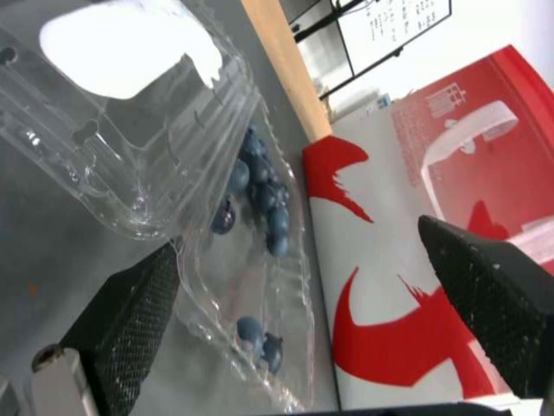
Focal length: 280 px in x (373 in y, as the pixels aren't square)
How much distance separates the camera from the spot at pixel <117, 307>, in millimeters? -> 78 millimeters
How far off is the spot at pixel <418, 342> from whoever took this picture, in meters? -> 0.305 meters
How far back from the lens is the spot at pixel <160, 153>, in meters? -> 0.171 meters
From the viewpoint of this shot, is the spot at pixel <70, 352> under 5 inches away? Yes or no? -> Yes
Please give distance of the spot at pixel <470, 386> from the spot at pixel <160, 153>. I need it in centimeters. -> 32.9 centimeters
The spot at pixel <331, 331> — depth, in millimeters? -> 359 millimeters
